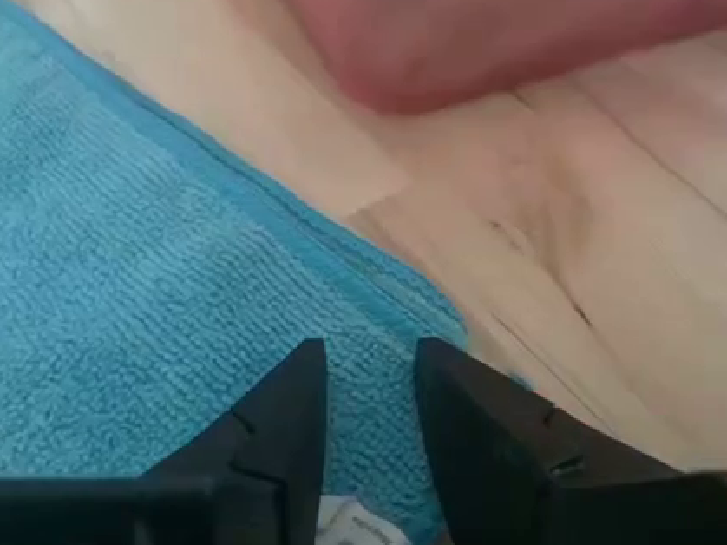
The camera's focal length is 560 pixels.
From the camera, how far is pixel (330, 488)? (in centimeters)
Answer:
10.1
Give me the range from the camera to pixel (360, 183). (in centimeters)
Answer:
14.2
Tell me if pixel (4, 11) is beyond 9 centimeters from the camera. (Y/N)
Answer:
Y
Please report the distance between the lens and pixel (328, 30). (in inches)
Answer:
6.0
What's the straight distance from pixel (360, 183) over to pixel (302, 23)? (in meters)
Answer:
0.068
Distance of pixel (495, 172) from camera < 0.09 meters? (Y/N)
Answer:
N
